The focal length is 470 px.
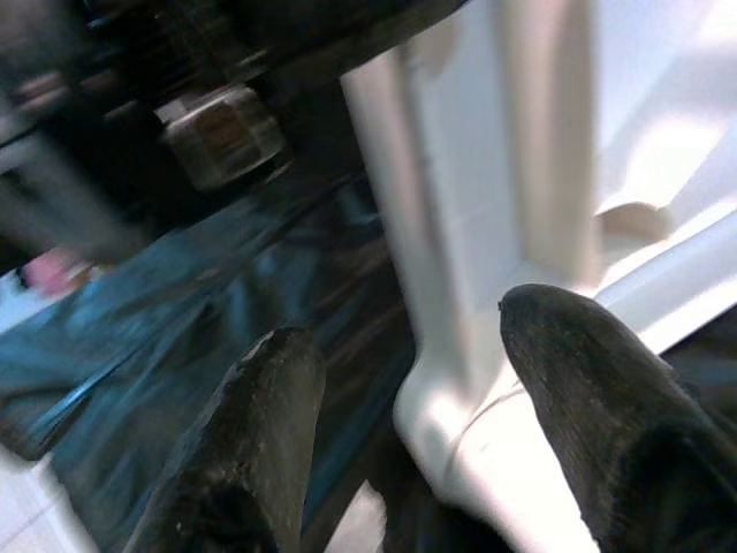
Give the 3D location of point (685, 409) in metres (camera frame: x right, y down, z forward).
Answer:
(0.040, 0.018, 0.059)

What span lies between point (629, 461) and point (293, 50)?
7.3 cm

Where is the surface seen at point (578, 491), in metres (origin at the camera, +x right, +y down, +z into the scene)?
(0.032, 0.034, 0.071)

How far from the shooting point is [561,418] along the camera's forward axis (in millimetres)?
74

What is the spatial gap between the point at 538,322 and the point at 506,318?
0.016 m

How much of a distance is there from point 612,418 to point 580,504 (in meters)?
0.018

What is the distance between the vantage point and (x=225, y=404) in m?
0.069

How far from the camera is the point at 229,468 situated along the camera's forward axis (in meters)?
0.060

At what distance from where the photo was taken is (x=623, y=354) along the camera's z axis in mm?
68

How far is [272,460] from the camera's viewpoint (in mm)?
67

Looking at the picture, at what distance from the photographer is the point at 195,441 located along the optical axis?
63mm

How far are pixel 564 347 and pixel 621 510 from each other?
0.077ft

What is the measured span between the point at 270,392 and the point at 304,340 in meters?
0.023

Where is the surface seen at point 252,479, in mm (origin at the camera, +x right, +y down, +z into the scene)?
(-15, 28, 62)

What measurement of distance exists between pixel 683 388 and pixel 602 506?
2.0 cm

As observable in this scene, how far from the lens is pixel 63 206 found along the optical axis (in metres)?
0.099

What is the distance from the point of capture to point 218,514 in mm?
57

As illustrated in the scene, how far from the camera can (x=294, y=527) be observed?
7.1cm
